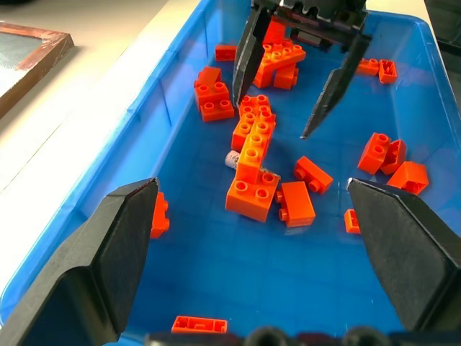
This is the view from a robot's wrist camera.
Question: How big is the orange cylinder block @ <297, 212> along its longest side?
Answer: 3.2 cm.

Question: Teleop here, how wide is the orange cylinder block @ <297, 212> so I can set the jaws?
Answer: 2.0 cm.

